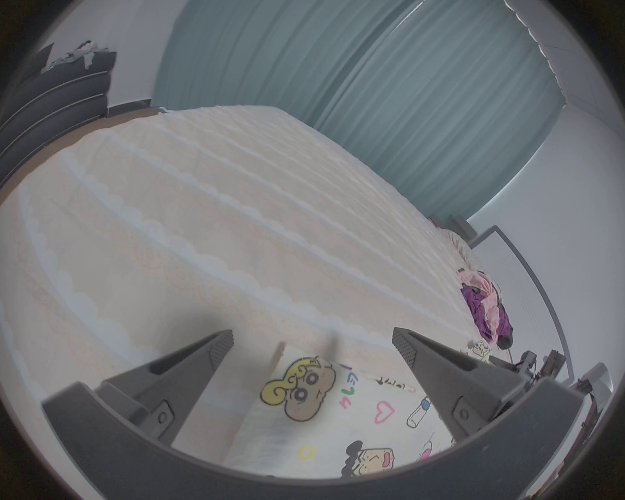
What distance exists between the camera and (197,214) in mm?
137

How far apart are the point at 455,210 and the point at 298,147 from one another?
1.873m

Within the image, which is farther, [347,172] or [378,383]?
[347,172]

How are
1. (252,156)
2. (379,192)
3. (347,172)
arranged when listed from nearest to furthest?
1. (252,156)
2. (347,172)
3. (379,192)

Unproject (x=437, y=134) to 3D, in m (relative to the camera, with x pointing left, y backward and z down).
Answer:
(-0.988, -0.964, -0.903)

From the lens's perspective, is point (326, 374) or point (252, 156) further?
point (252, 156)

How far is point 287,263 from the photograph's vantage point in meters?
0.161

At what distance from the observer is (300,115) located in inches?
40.84

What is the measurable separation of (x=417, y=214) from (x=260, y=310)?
3.585 feet

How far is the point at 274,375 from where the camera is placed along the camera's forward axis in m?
0.095

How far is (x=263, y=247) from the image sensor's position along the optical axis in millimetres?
157

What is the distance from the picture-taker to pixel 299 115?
3.404 feet

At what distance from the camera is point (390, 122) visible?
98.7 centimetres

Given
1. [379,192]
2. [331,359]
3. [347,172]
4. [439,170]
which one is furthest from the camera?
[439,170]

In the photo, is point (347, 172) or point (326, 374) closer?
point (326, 374)

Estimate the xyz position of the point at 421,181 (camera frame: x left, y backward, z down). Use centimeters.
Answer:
(-97.5, -126.6, -60.4)

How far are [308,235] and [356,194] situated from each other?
27.1cm

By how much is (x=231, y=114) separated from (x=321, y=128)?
91.4 centimetres

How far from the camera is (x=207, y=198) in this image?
155 mm

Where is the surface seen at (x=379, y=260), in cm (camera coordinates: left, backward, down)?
(-11.1, -26.4, 1.8)

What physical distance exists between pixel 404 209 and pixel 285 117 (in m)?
0.711

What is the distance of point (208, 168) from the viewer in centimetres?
18.3

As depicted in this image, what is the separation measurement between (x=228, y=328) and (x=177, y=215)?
4.21 inches
